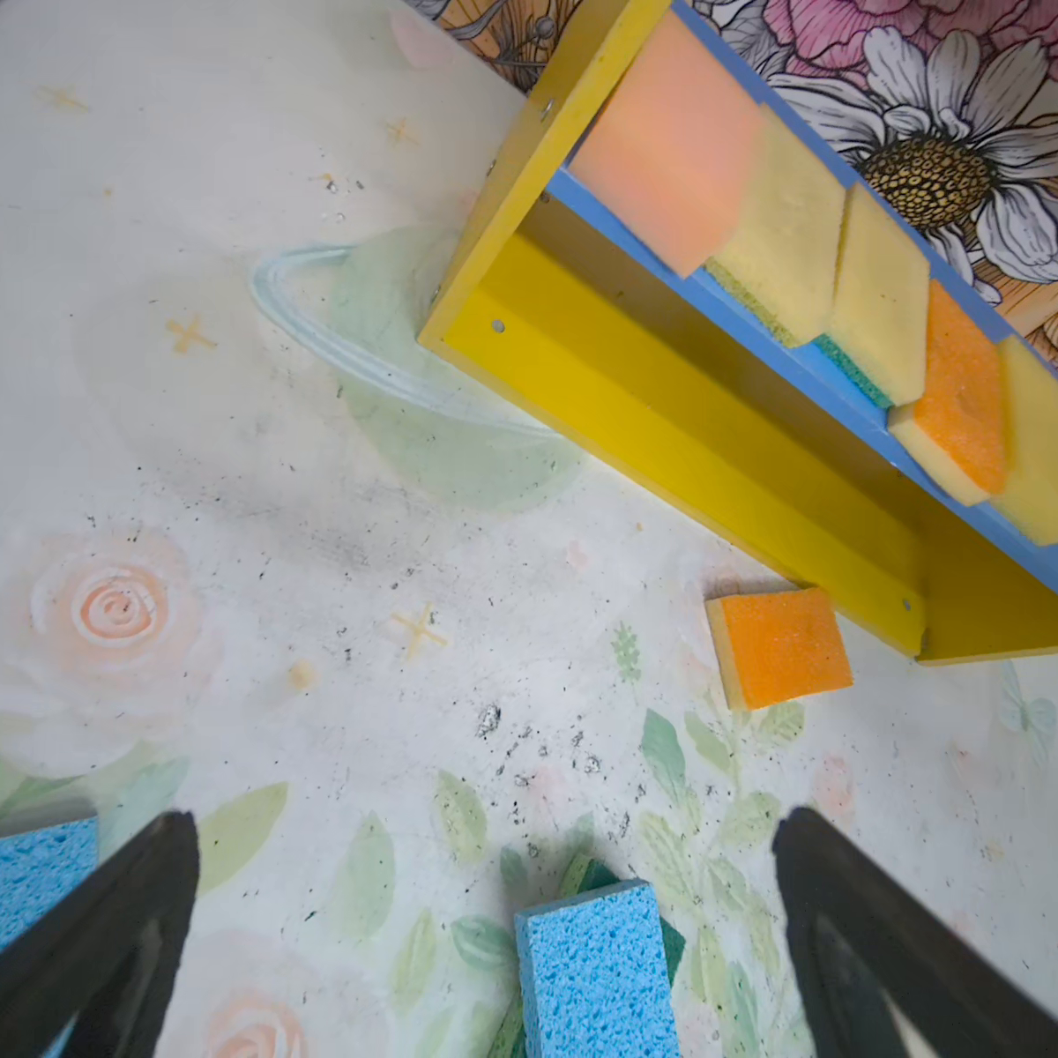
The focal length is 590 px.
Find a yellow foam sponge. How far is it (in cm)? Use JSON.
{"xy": [1043, 497], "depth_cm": 33.8}
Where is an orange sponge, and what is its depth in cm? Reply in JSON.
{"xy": [772, 633], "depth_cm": 41.7}
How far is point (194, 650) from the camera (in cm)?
26.5
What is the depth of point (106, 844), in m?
0.23
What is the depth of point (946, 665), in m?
0.51
